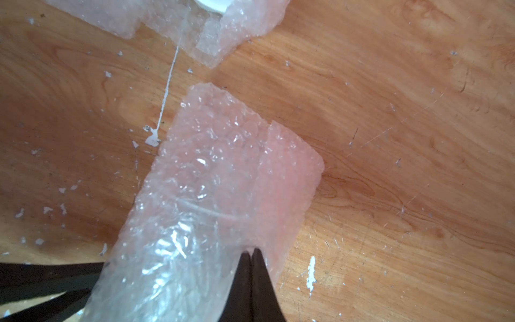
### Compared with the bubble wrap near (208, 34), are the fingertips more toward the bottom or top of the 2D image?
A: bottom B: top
A

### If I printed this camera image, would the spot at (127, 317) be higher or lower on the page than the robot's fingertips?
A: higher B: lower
B

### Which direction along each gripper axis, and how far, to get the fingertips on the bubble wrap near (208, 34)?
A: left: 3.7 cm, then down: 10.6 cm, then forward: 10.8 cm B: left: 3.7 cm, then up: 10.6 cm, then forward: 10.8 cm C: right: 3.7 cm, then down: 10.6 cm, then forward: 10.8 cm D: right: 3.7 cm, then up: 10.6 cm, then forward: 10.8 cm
B

